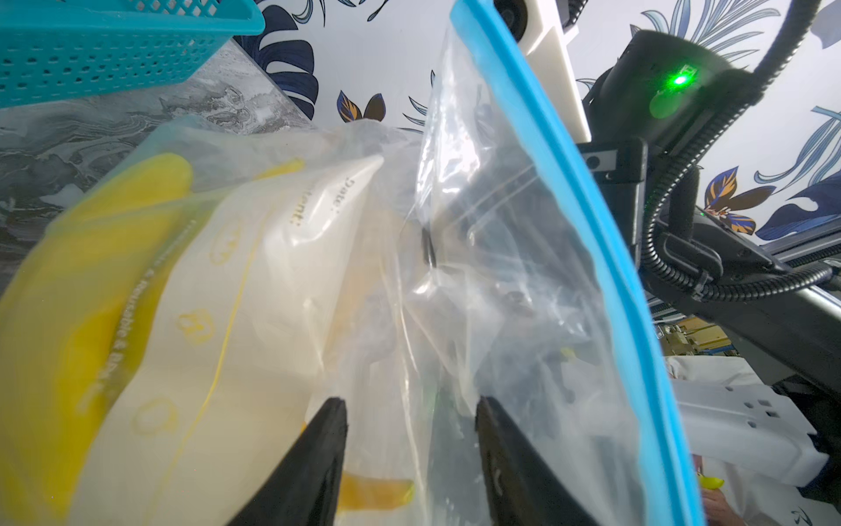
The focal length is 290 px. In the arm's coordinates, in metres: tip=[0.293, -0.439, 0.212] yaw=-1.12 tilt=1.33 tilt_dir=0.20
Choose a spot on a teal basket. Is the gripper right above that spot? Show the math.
Teal basket: at (77, 48)
Going straight down, the gripper lands at: (204, 481)
Gap right in the image ≈ -0.189 m
Gap up in the image ≈ 0.192 m
Image right, in the arm's axes = (cos(yaw), sin(yaw)) = (cos(-1.12), sin(-1.12)) = (0.436, -0.900)
Image up, in the arm's axes = (-sin(yaw), cos(yaw)) = (0.900, 0.436)
Move = gap right × image right + gap up × image up = -0.189 × (0.436, -0.900) + 0.192 × (0.900, 0.436) = (0.090, 0.254) m
Target = tip + move = (0.293, -0.439) + (0.090, 0.254) = (0.383, -0.185) m
Length of the move = √(0.090² + 0.254²) = 0.269 m
Lined up (within 0.02 m)? 0.269 ≥ 0.02, so no
